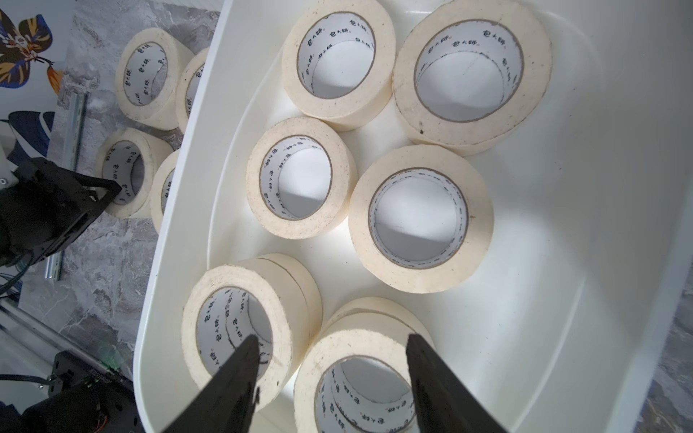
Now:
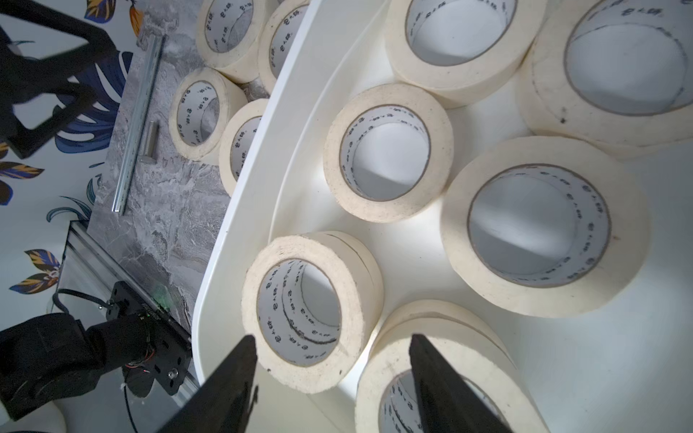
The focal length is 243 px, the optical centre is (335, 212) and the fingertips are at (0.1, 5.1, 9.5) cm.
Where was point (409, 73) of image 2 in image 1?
[305, 107]
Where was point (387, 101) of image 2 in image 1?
[291, 133]
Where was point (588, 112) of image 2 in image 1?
[437, 123]
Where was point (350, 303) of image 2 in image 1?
[277, 316]
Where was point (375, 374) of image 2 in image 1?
[306, 376]
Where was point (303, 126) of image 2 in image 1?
[223, 163]
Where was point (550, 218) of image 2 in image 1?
[437, 208]
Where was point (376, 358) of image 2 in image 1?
[305, 361]
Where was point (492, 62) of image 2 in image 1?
[366, 92]
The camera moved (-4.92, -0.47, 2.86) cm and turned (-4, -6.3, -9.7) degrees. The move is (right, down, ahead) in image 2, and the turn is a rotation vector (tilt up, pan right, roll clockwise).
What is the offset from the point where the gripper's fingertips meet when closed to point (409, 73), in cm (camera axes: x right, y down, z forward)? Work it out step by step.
Same point in image 1: (305, 107)
Lens distortion: small
Without the rotation = (305, 107) rotated by (4, 6.3, 9.7) degrees = (351, 85)
Shift in x = 351 - 409 = -58 px
Pixels from centre = 351 - 335 = 16 px
Depth = (focal length · move right - pixels from centre · move ahead) / shift = (243 · (-4.92) - 16 · 2.86) / (-58) = (-1195.56 - 45.76) / (-58) = -1241.32 / (-58) = 21.4 cm
Right of the camera ≈ 6.5 cm
Down from the camera ≈ -11.5 cm
From the fingertips = (right, down, depth) - fingertips = (6.5, -11.5, 21.4) - (0.1, 5.1, 9.5) = (6.4, -16.6, 11.9) cm
Between the fingers? no
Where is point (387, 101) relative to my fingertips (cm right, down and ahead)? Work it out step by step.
Same point in image 1: (291, 133)
Lens distortion: small
Without the rotation = (291, 133) rotated by (4, 6.3, 9.7) degrees = (333, 111)
Shift in x = 333 - 387 = -54 px
Pixels from centre = 333 - 335 = -2 px
Depth = (focal length · move right - pixels from centre · move ahead) / shift = (243 · (-4.92) - (-2) · 2.86) / (-54) = (-1195.56 - (-5.72)) / (-54) = -1189.84 / (-54) = 22.0 cm
Right of the camera ≈ 4.7 cm
Down from the camera ≈ -9.3 cm
From the fingertips = (right, down, depth) - fingertips = (4.7, -9.3, 22.0) - (0.1, 5.1, 9.5) = (4.6, -14.4, 12.5) cm
Between the fingers? no
